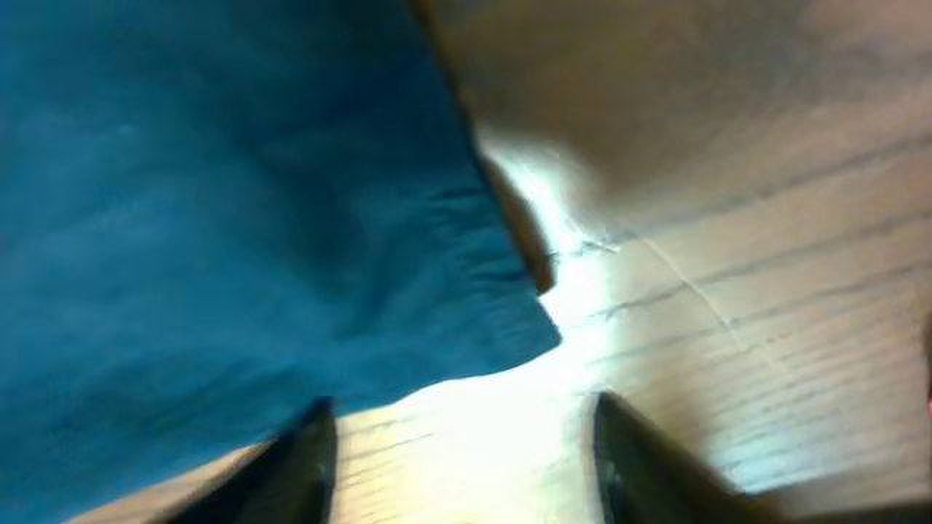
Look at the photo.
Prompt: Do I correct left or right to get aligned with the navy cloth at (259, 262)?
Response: Left

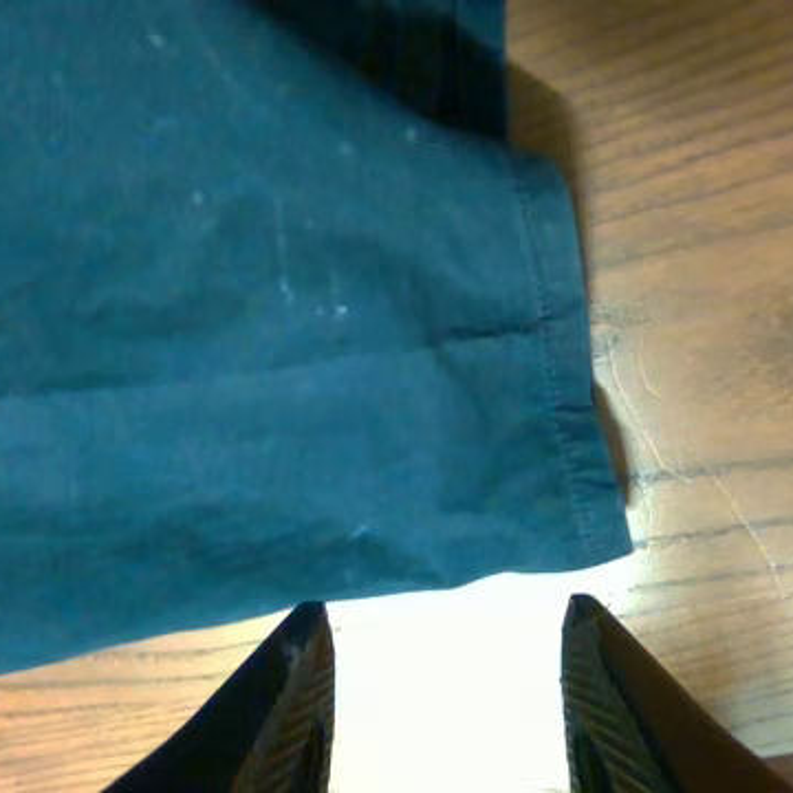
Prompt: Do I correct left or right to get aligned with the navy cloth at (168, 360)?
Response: Left

